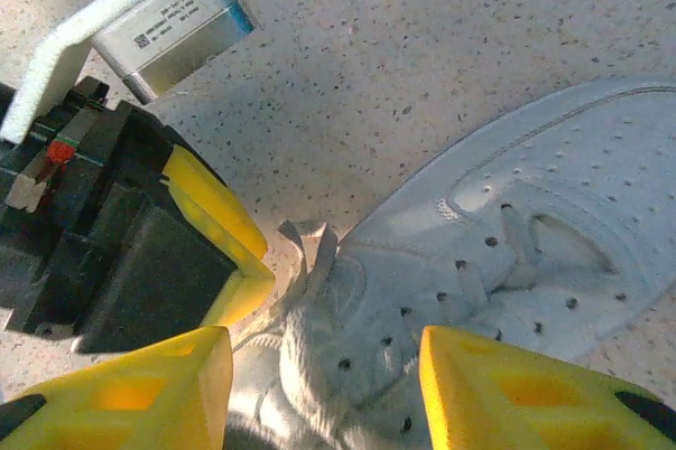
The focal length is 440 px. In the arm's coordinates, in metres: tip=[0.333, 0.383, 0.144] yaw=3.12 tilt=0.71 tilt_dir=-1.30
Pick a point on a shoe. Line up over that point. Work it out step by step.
Shoe: pixel (530, 240)
Where the gripper would land: (359, 327)
Offset right in the image ≈ 0.054 m
Offset up in the image ≈ 0.026 m
Image right, in the arm's axes = (cos(yaw), sin(yaw)) = (cos(3.12), sin(3.12)) = (-1.000, 0.022)
Image up, in the arm's axes = (-sin(yaw), cos(yaw)) = (-0.022, -1.000)
Move = offset right * image right + offset up * image up = 0.054 * (-1.000, 0.022) + 0.026 * (-0.022, -1.000) = (-0.055, -0.025) m
Goal = tip + move = (0.333, 0.383) + (-0.055, -0.025) = (0.278, 0.358) m
Distance to move = sqrt((-0.055)^2 + (-0.025)^2) = 0.060 m
Lined up before moving (within 0.02 m)? 0.060 >= 0.02, so no
